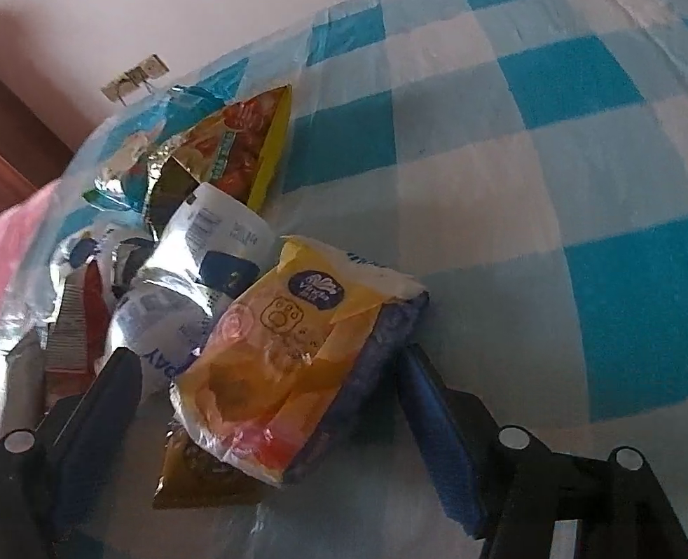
- which nearer the point at (310, 108) or the yellow snack bag at (277, 360): the yellow snack bag at (277, 360)
- the point at (73, 86) rearward offset from the point at (127, 164): 48.0 inches
